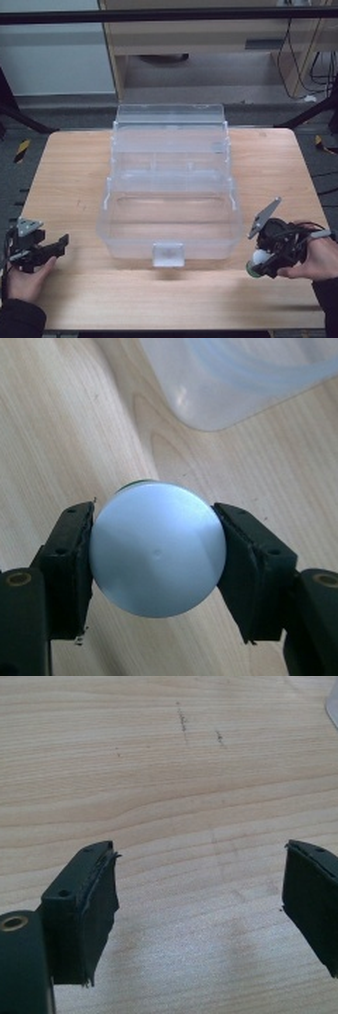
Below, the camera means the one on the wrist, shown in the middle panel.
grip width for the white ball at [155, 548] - 38 mm.
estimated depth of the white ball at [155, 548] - 83 mm.
